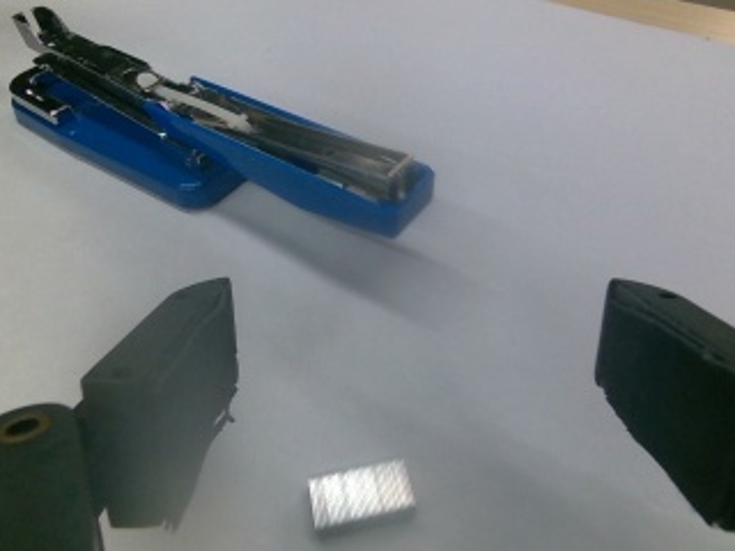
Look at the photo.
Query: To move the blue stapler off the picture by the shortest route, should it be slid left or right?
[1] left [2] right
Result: [1] left
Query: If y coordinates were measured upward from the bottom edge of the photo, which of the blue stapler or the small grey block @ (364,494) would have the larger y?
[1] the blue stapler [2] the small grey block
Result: [1] the blue stapler
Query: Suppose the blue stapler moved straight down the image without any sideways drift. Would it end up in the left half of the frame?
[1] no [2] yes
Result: [2] yes
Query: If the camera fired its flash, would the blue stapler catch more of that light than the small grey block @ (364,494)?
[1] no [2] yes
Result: [1] no
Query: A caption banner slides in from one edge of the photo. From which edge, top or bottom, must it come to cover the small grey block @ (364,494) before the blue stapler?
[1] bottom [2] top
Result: [1] bottom
